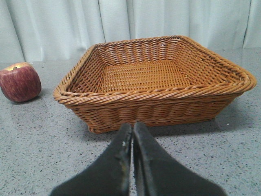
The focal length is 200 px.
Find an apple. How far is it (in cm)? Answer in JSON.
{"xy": [20, 81], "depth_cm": 35.4}
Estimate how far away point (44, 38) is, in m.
0.65
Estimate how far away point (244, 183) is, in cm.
18.4
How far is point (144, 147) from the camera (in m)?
0.08
